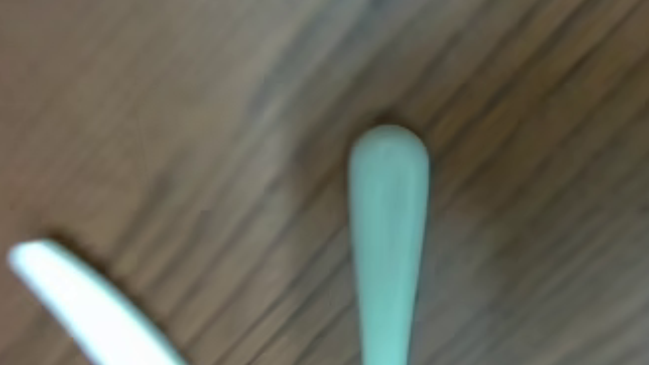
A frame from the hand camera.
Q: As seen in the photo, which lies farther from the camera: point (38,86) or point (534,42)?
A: point (38,86)
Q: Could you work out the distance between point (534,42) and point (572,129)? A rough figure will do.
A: 1 inch
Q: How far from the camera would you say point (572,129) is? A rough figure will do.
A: 7 inches
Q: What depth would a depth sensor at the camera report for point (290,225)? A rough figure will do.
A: 8 inches
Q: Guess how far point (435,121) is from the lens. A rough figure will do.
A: 7 inches
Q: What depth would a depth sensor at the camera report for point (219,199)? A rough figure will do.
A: 8 inches
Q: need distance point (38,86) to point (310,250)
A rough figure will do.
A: 4 inches
